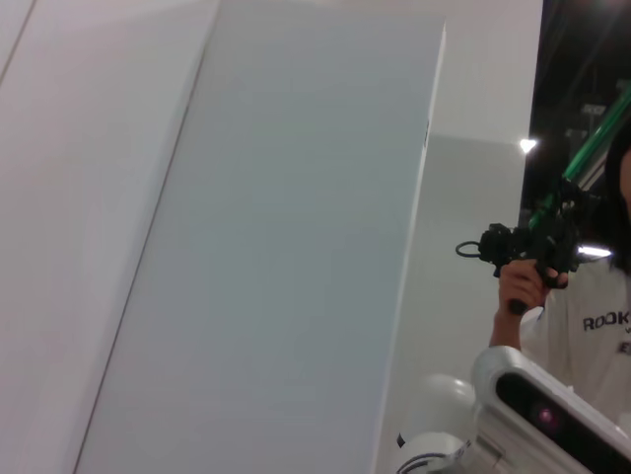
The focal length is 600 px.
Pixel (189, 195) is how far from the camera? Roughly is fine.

about 901 mm

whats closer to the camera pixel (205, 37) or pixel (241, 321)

pixel (241, 321)

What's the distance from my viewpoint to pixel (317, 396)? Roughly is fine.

about 810 mm

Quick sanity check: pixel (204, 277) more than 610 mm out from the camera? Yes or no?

yes

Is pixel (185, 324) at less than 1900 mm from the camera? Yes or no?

yes

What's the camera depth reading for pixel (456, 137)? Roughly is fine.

about 2018 mm

